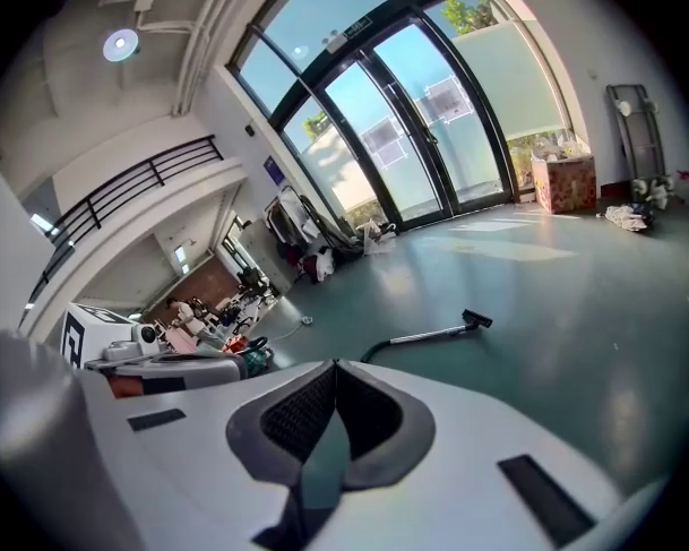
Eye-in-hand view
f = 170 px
Compare the depth of the spot at column 308, row 356 and the spot at column 303, row 294; which is closer to the camera?
Answer:
It looks like the spot at column 308, row 356 is nearer.
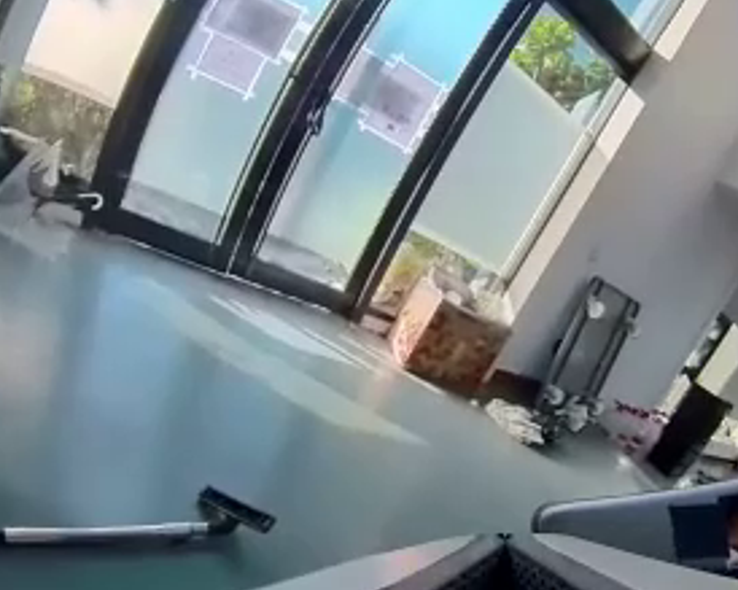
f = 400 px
Compare the depth of the spot at column 470, row 348 and the spot at column 305, row 12; which is closer to the camera?
Answer:
It looks like the spot at column 305, row 12 is nearer.
